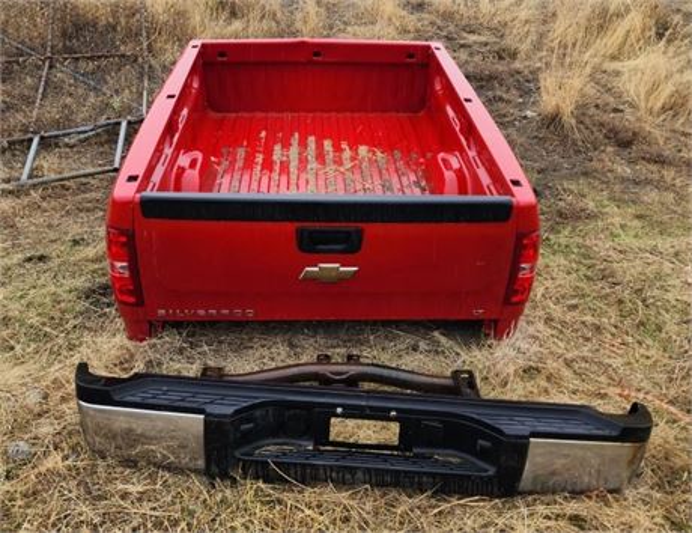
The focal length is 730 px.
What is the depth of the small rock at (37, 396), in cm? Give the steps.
Opposite edges: (24, 396), (47, 396)
Actual span ≈ 9.5 cm
Span in pixels = 47 − 24 = 23 px
Distance from the camera = focal length × actual span / span in pixels = 730 × 9.5 / 23 = 301.5 cm
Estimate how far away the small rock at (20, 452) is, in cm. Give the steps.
Opposite edges: (7, 450), (33, 450)
Actual span ≈ 9.9 cm
Span in pixels = 33 − 7 = 26 px
Distance from the camera = focal length × actual span / span in pixels = 730 × 9.9 / 26 = 278.0 cm
